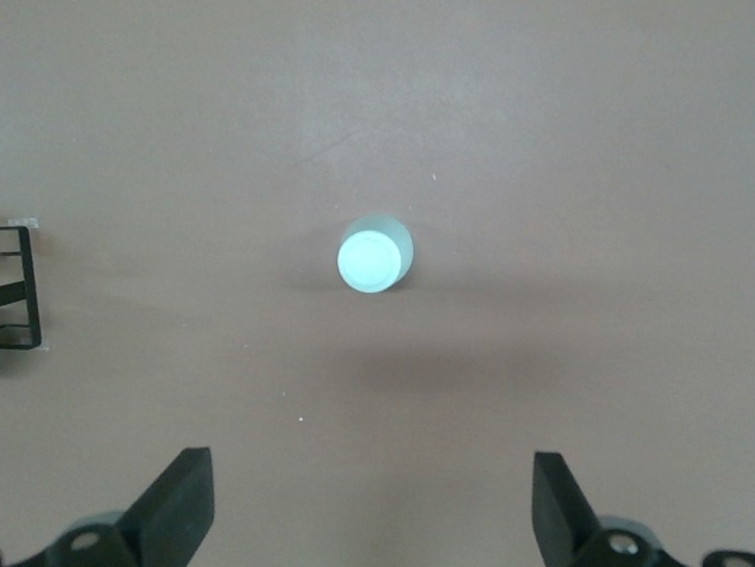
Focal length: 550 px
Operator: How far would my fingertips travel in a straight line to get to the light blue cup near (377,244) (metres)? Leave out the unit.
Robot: 0.326
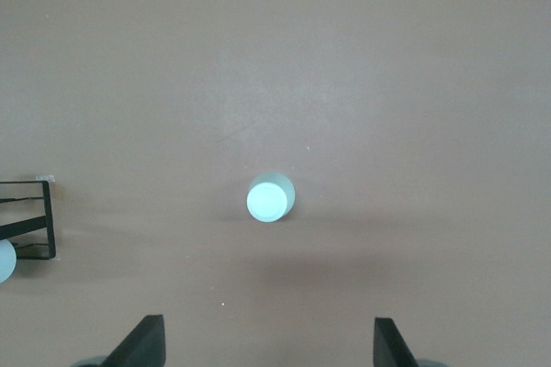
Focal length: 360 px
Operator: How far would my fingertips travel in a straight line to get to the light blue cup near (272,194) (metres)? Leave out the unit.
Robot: 0.335
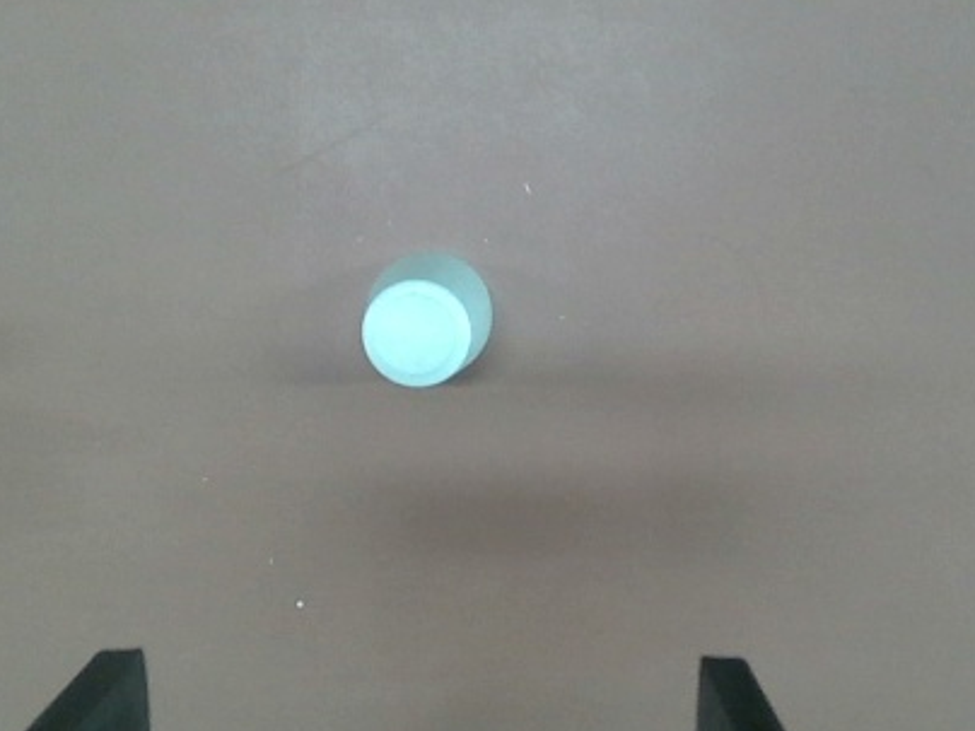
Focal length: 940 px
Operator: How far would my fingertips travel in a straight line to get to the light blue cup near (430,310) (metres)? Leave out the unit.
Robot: 0.326
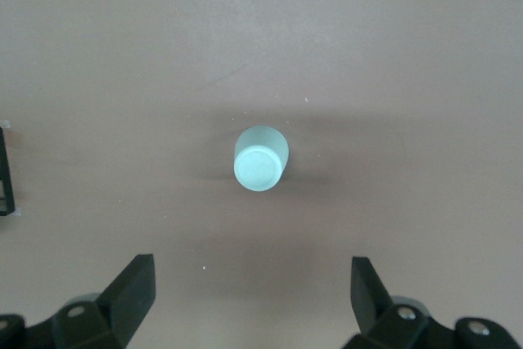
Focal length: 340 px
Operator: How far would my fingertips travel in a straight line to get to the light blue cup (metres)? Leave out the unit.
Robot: 0.227
